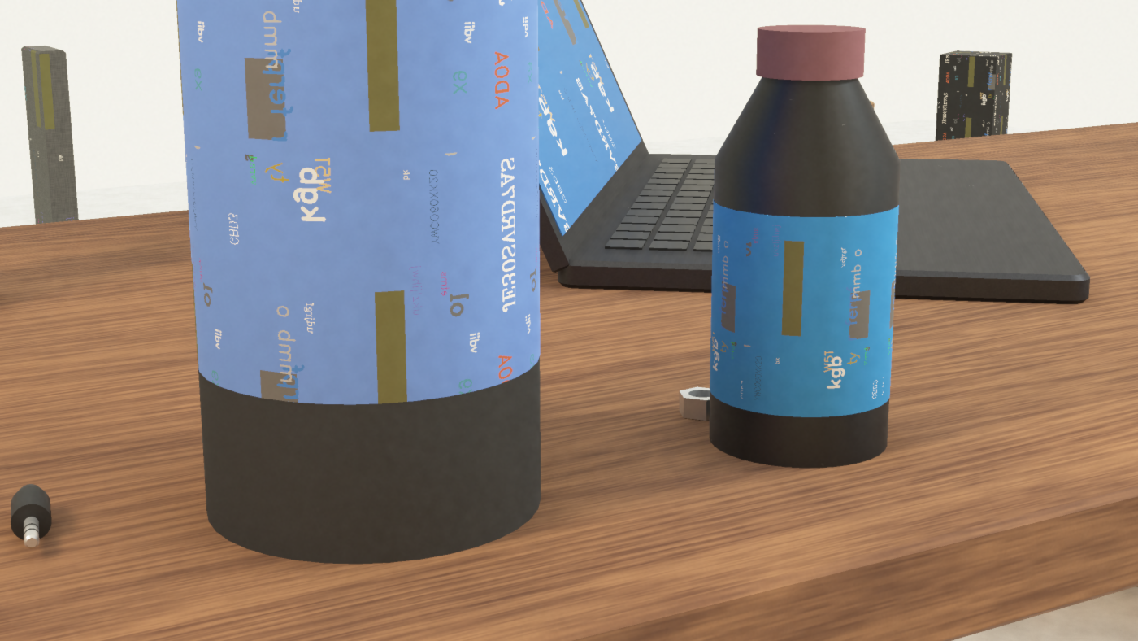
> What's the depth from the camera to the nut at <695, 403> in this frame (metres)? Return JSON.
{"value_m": 0.500}
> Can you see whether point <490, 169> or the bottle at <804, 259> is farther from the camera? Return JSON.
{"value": "bottle at <804, 259>"}
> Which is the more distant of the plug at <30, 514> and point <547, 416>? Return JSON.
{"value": "point <547, 416>"}
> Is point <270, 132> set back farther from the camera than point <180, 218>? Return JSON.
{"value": false}
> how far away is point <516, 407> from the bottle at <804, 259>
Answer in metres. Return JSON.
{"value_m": 0.094}
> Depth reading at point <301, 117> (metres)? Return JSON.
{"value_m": 0.366}
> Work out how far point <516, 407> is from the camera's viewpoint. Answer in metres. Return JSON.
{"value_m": 0.405}
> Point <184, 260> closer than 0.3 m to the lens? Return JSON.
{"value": false}
